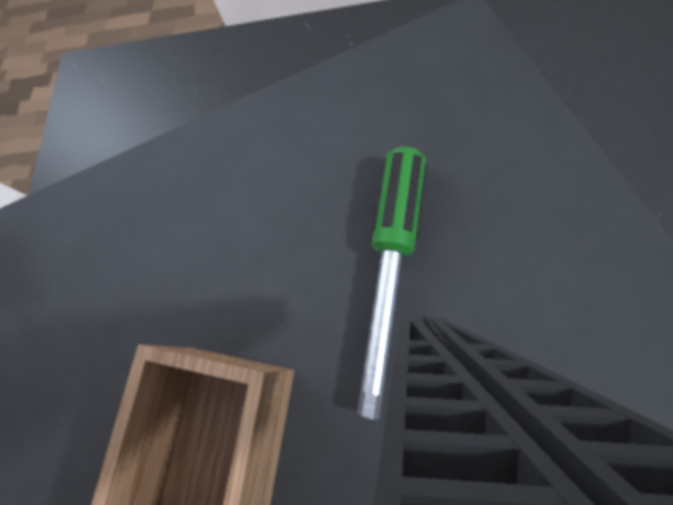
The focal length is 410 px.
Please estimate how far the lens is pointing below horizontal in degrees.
About 74°

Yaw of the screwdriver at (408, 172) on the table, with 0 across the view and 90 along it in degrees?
About 79°

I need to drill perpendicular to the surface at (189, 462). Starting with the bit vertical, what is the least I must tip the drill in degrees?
About 0°

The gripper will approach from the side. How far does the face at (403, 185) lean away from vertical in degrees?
About 83°

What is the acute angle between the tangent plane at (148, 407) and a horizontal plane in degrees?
About 90°

